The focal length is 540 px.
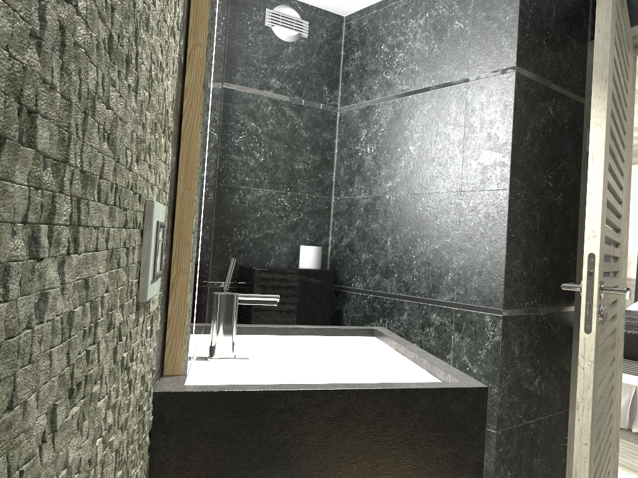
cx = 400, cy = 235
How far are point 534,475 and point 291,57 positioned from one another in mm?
2685

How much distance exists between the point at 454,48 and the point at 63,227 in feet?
8.73

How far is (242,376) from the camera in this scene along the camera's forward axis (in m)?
1.16

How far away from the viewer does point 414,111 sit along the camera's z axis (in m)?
2.97

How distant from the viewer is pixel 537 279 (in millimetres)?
2666

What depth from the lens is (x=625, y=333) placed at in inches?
176

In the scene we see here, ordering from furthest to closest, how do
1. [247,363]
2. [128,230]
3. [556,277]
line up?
[556,277] > [247,363] > [128,230]

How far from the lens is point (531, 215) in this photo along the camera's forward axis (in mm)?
2617

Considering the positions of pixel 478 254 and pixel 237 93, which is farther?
pixel 237 93

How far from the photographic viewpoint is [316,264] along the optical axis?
3.20 meters

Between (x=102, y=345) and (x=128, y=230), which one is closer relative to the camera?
(x=102, y=345)

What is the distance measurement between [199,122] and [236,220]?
84.2 inches

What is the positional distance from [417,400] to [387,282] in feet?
6.57

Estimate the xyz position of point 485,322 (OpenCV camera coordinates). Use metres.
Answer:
(0.40, 0.41, 2.54)

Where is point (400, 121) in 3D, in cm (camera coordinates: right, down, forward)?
(0, -64, 305)

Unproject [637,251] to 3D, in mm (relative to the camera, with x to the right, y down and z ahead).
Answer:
(3179, 226, 7320)

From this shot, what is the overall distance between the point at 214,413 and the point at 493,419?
1.79 metres

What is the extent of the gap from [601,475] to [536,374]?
0.58 meters

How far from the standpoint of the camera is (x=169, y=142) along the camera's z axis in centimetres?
87

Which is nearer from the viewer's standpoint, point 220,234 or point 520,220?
point 520,220

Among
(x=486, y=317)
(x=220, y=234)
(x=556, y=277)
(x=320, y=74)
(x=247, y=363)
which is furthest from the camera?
(x=320, y=74)

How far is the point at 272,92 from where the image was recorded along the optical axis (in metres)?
3.22

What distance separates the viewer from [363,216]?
10.6ft
